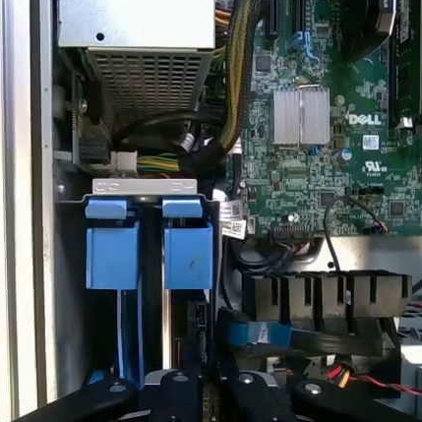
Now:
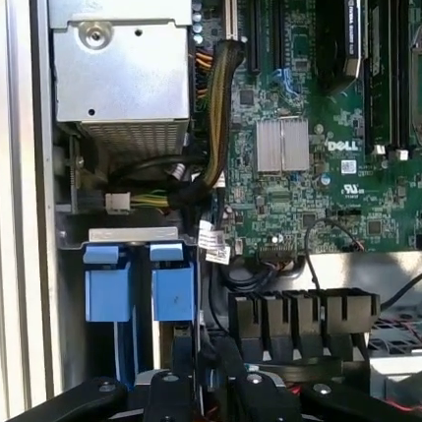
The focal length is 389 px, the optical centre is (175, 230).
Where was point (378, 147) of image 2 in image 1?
[404, 119]
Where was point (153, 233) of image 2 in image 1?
[168, 186]
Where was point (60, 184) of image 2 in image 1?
[59, 130]
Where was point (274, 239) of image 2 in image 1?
[290, 218]
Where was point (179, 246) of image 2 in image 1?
[197, 202]
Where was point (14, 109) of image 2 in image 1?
[8, 71]
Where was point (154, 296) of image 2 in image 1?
[166, 261]
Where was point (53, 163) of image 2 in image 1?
[52, 99]
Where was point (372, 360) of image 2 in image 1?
[403, 348]
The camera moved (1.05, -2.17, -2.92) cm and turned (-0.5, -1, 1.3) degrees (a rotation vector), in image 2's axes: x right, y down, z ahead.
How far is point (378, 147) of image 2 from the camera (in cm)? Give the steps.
In image 1: (404, 119)
Lens distortion: small
Corrected for the turn = (404, 119) rotated by (0.5, 1, -1.3) degrees = (411, 109)
Shift in y = 109 − 147 = -38 px
Pixels from centre = 109 − 230 = -121 px
Depth = (focal length × move down − pixels from centre × move ahead) / shift = (389 × (-2.17) − (-121) × (-2.92)) / (-38) = (-844.13 − 353.32) / (-38) = -1197.45 / (-38) = 31.5 cm
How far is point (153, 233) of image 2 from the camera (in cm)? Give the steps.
In image 1: (168, 186)
Lens distortion: small
Corrected for the turn = (168, 186) rotated by (0.5, 1, -1.3) degrees = (174, 183)
Shift in y = 183 − 233 = -50 px
Pixels from centre = 183 − 230 = -47 px
Depth = (focal length × move down − pixels from centre × move ahead) / shift = (389 × (-2.17) − (-47) × (-2.92)) / (-50) = (-844.13 − 137.24) / (-50) = -981.37 / (-50) = 19.6 cm
